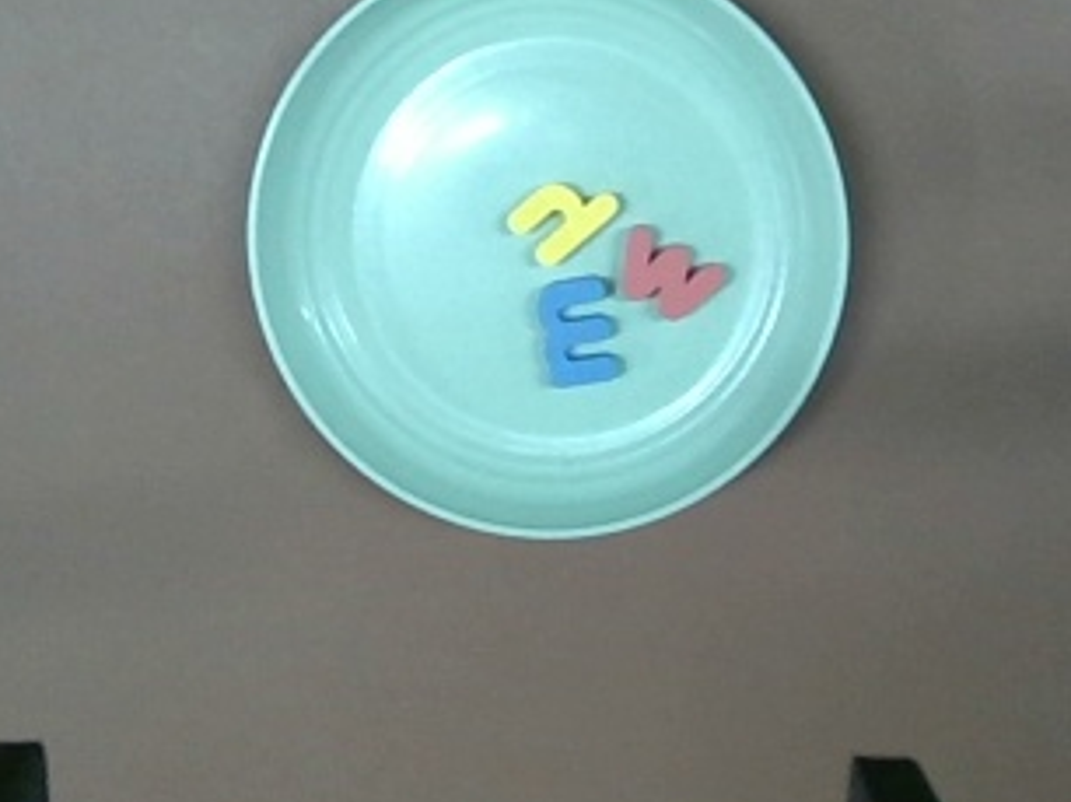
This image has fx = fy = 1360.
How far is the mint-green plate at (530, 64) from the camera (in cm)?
45.5
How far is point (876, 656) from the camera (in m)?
0.489
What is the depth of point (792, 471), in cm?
48.1
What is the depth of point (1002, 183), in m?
0.458
